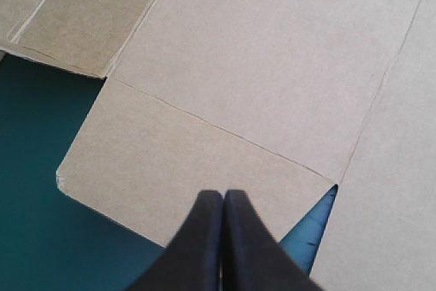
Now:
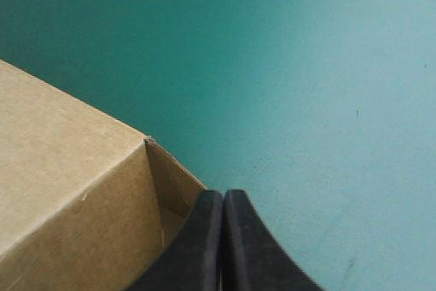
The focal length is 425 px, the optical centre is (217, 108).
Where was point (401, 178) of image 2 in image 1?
out of view
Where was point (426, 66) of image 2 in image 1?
out of view
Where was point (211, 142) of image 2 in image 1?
out of view
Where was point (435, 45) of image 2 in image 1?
out of view
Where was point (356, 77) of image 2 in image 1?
out of view
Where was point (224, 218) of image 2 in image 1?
on the gripper
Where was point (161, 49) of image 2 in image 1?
out of view
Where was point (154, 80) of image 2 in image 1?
out of view
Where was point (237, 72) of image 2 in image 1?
out of view
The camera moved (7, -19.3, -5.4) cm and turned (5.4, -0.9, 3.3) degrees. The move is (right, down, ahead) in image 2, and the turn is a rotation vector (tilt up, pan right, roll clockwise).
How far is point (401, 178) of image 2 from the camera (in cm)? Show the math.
In image 1: out of view, so can't triangulate
Depth by eye ~ 39.5 cm
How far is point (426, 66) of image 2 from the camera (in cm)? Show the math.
In image 1: out of view, so can't triangulate
Depth by eye ~ 44.0 cm
